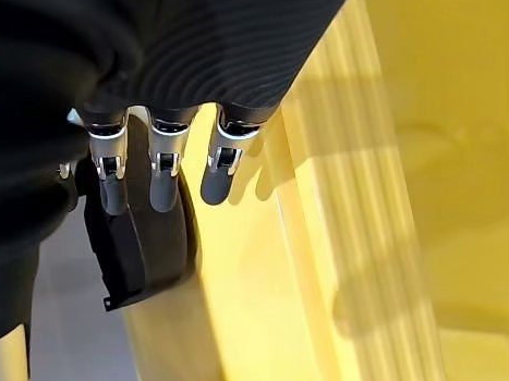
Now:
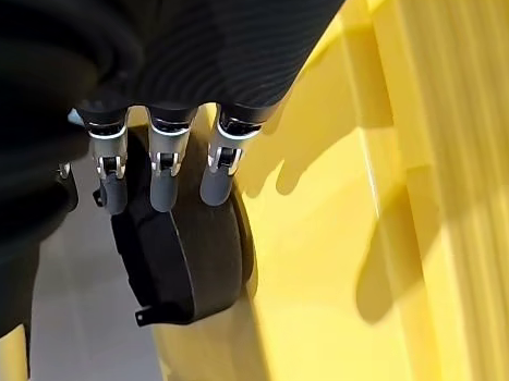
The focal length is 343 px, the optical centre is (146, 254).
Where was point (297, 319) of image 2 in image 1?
[233, 292]
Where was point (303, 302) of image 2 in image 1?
[236, 274]
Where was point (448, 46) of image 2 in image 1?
hidden
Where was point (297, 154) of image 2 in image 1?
hidden
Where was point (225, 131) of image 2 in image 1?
on the gripper
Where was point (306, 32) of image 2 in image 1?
on the gripper
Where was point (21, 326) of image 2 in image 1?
on the gripper
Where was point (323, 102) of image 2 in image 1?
hidden
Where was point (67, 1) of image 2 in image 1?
on the gripper
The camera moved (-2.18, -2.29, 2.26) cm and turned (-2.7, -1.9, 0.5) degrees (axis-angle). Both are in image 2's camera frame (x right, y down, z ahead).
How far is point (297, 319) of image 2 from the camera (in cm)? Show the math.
Same point in image 1: (233, 292)
Lens distortion: small
Corrected for the turn = (233, 292) rotated by (2.7, 1.9, -0.5) degrees = (245, 275)
Shift in x = 245 - 297 = -52 px
Pixels from centre = 245 - 146 = 99 px
Depth = (focal length · move right - pixels from centre · move ahead) / shift = (343 · (-2.18) - 99 · 2.26) / (-52) = (-747.74 - 223.74) / (-52) = -971.48 / (-52) = 18.7 cm
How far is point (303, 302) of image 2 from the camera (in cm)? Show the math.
Same point in image 1: (236, 274)
Lens distortion: small
Corrected for the turn = (236, 274) rotated by (2.7, 1.9, -0.5) degrees = (248, 257)
Shift in x = 248 - 303 = -55 px
Pixels from centre = 248 - 146 = 102 px
Depth = (focal length · move right - pixels from centre · move ahead) / shift = (343 · (-2.18) - 102 · 2.26) / (-55) = (-747.74 - 230.52) / (-55) = -978.26 / (-55) = 17.8 cm
